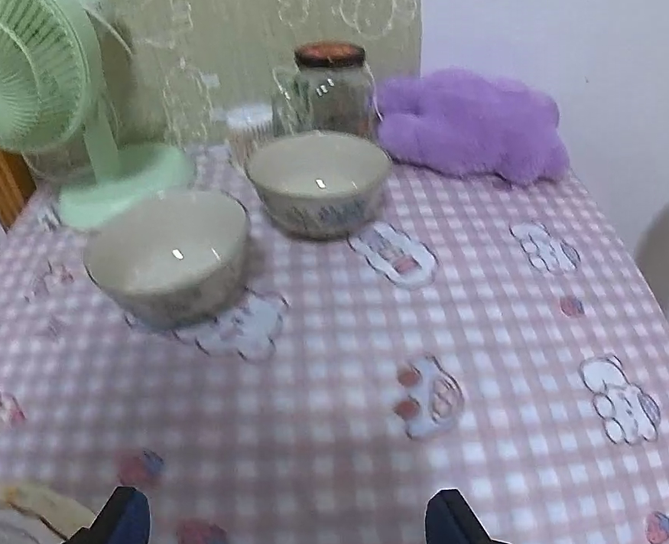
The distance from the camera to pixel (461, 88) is 19.5 inches.
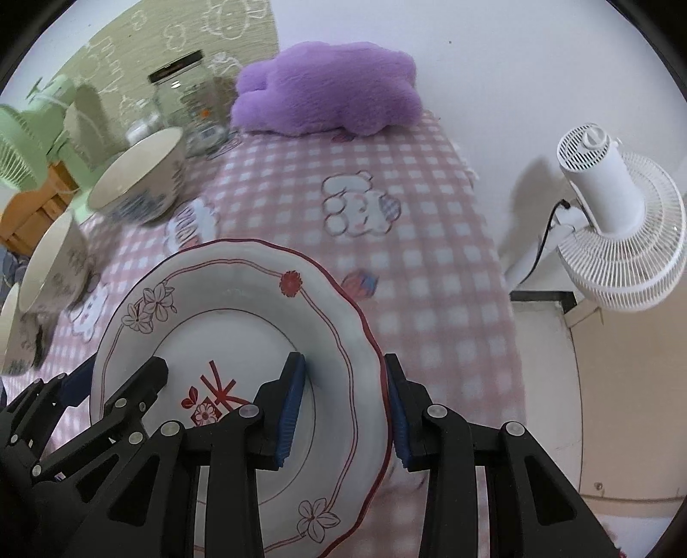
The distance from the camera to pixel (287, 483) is 4.0 inches.
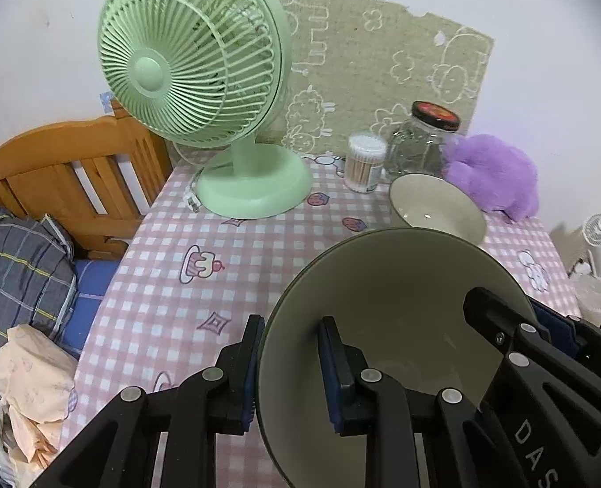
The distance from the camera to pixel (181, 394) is 2.5 inches.
